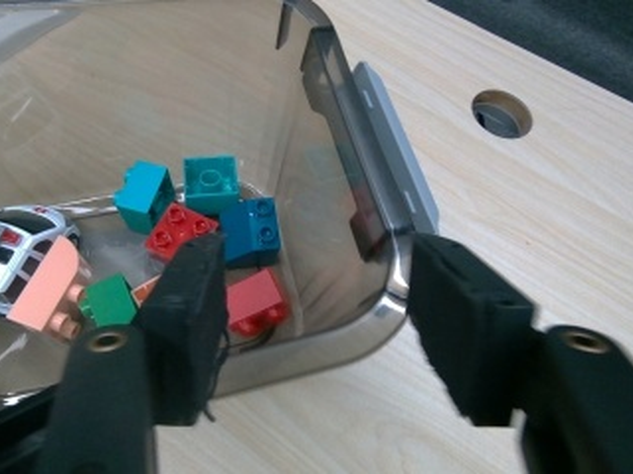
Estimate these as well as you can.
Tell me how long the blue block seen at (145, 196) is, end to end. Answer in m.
I'd put the blue block seen at (145, 196) at 0.037 m.
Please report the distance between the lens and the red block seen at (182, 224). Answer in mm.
Somewhere near 247 mm.
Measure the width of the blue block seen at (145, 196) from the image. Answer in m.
I'd put it at 0.025 m.
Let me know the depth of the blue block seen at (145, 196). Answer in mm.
240 mm, roughly.
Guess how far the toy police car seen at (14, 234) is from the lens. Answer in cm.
21.5 cm or so.
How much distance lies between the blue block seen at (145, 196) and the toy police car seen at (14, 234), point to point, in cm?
Roughly 6.7 cm.
